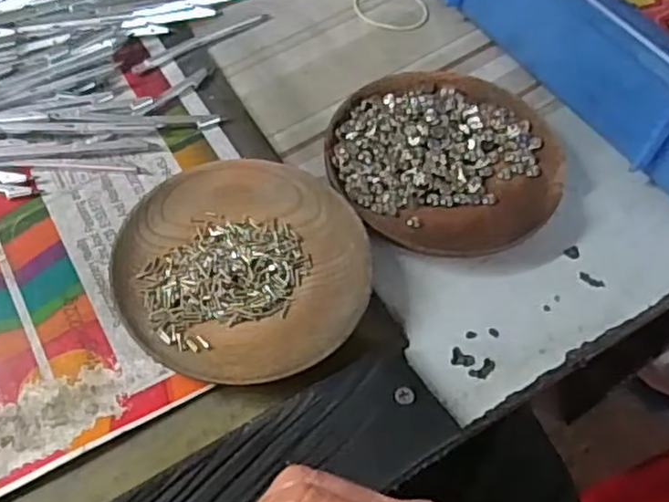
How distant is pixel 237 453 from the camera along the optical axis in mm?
271

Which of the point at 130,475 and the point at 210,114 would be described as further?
the point at 210,114

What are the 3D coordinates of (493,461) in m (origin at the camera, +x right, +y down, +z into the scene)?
(0.106, 0.143, 0.486)

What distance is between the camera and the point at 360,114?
0.365 metres

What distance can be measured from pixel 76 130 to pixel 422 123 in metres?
0.184

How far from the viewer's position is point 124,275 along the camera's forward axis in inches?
11.98

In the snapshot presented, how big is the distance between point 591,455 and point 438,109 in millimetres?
746

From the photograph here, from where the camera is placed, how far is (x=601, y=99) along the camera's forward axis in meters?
0.373

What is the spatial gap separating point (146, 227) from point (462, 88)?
0.189 m

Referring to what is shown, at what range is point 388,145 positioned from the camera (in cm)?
35.3

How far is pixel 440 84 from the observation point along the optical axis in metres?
0.388

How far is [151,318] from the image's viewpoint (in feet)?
0.971

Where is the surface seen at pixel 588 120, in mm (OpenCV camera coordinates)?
(135, -70, 388)

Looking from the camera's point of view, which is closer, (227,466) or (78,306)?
(227,466)

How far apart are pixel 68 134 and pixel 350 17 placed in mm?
189

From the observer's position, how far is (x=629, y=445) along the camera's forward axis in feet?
3.103

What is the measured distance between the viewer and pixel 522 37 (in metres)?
0.402

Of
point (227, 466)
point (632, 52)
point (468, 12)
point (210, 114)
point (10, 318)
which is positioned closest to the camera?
point (227, 466)

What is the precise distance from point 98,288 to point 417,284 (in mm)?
152

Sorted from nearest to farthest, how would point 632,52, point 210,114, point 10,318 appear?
1. point 10,318
2. point 632,52
3. point 210,114

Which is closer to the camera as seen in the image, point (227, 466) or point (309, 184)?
point (227, 466)

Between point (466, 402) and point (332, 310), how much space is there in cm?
6.9

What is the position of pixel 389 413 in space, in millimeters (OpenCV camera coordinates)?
(22, 66, 288)
